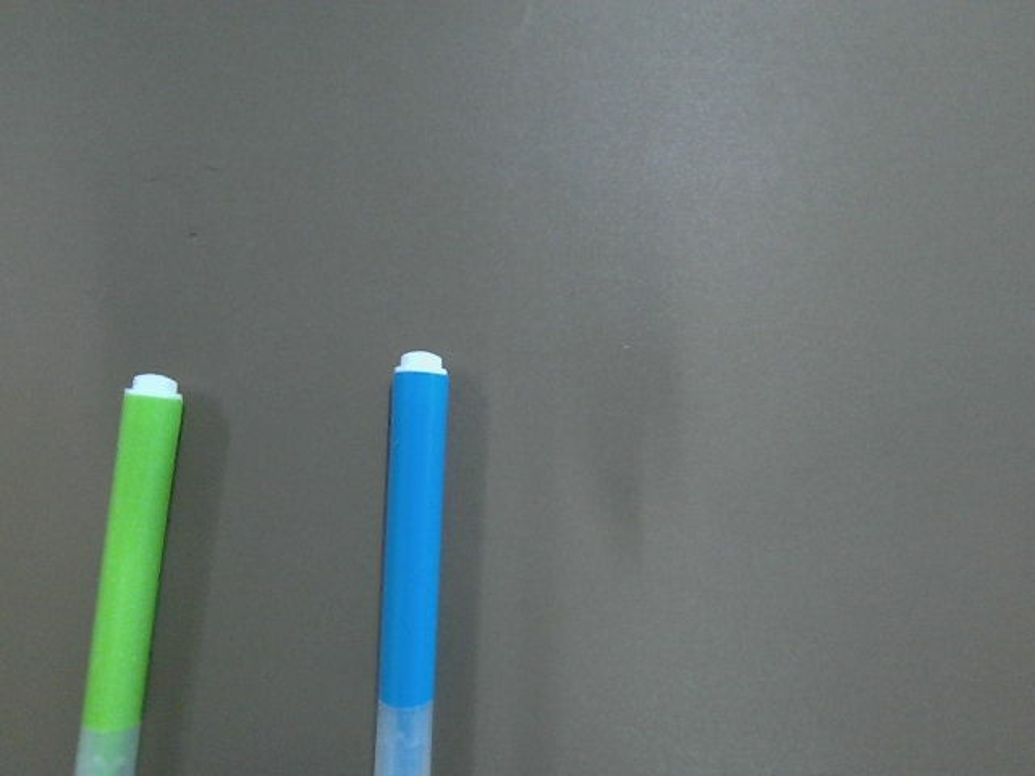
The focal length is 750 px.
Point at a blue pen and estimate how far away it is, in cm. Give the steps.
Pixel: (408, 594)
Endpoints: (383, 562), (438, 565)
Apparent size = √((438 - 383)² + (565 - 562)²) = 55 px
Actual size ≈ 1.5 cm
Distance from the camera = focal length · actual size / apparent size = 750 · 1.5 / 55 = 20.5 cm
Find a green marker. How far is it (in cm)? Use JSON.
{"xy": [152, 404], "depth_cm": 20.9}
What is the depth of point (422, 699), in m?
0.206
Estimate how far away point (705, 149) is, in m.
0.231
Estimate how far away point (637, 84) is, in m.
0.233
